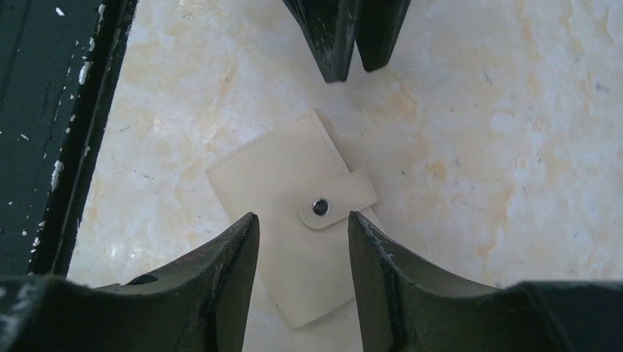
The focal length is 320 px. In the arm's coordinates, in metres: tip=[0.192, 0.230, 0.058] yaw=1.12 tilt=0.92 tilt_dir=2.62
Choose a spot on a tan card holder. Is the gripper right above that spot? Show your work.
Tan card holder: pixel (286, 171)
Where the gripper would land: (299, 217)
Gap right in the picture ~ -0.007 m
Gap up in the picture ~ 0.026 m
Picture right, in the arm's axes = (cos(yaw), sin(yaw)) = (cos(1.12), sin(1.12)) = (0.436, 0.900)
Picture up, in the arm's axes = (-sin(yaw), cos(yaw)) = (-0.900, 0.436)
Move = gap right * picture right + gap up * picture up = -0.007 * (0.436, 0.900) + 0.026 * (-0.900, 0.436) = (-0.026, 0.005) m
Target = tip + move = (0.192, 0.230) + (-0.026, 0.005) = (0.166, 0.235) m
Distance to move = sqrt((-0.026)**2 + 0.005**2) = 0.026 m
Lined up (within 0.02 m)? 0.026 >= 0.02, so no
